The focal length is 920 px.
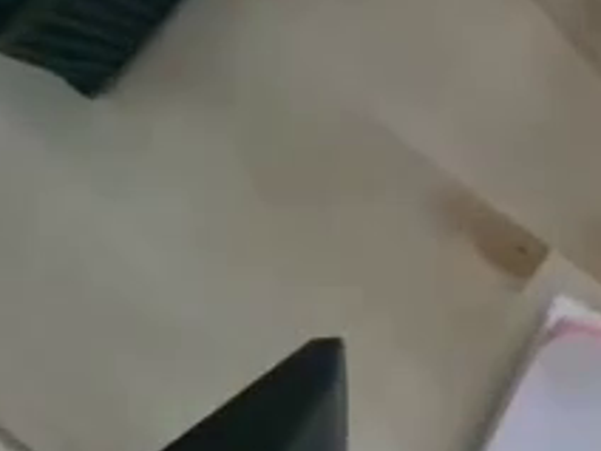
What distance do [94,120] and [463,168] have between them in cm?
6.5

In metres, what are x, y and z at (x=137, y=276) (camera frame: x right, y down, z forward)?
(-0.028, 0.009, 0.171)

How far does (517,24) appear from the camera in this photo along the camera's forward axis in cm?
16.1

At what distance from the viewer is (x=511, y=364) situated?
0.539 ft

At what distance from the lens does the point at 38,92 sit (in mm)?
171

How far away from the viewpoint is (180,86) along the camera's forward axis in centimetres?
16.8

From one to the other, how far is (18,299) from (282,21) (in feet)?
0.22

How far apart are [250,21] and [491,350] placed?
0.07m

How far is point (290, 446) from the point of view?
0.08 metres

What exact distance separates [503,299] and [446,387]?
0.02 m

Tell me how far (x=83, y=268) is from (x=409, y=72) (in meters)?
0.07

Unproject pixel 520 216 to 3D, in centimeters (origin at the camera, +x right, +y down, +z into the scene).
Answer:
(4.0, -0.2, 16.3)

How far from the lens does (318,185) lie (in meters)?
0.17

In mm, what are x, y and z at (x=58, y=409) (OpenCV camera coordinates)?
(-42, 33, 174)

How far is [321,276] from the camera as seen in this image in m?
0.17

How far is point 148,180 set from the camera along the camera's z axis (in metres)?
0.17

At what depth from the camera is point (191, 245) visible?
17.0 centimetres

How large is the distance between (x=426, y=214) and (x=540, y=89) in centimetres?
3.0
